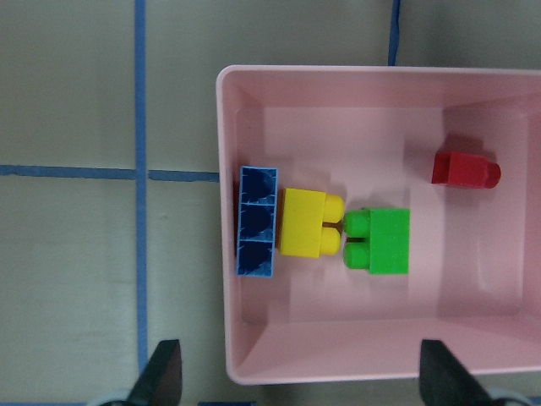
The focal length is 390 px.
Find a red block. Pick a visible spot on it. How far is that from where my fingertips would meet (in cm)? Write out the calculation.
Where the fingertips would meet: pixel (303, 345), depth ≈ 16.0 cm
Red block: pixel (459, 169), depth ≈ 39.4 cm
Ahead = object depth - fingertip depth = 39.4 - 16.0 = 23.4 cm
Right of the fingertips ≈ 17.5 cm
Down from the fingertips ≈ -9.3 cm
Distance = sqrt(ahead^2 + right^2 + down^2) = sqrt(23.4^2 + 17.5^2 + (-9.3)^2) = 30.7 cm
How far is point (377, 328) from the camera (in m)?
0.419
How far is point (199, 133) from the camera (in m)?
0.425
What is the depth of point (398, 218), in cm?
38.9
